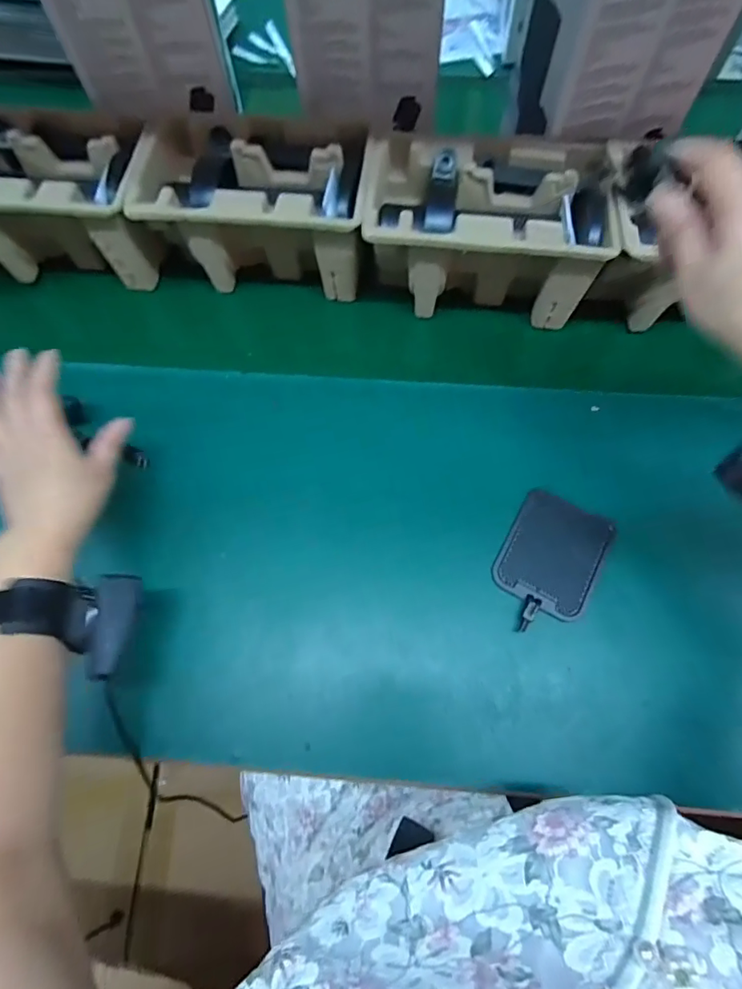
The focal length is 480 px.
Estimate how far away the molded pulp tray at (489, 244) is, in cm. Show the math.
Edges: (361, 234), (619, 234)
True span ≈ 25.8 cm
Apparent span = 619 − 361 = 258 px
Distance = focal length × true span / apparent span = 480 × 25.8 / 258 = 48.0 cm
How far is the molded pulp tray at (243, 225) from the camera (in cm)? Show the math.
Edges: (126, 191), (359, 264)
True span ≈ 25.4 cm
Apparent span = √((359 − 126)² + (264 − 191)²) = 244 px
Distance = focal length × true span / apparent span = 480 × 25.4 / 244 = 50.0 cm
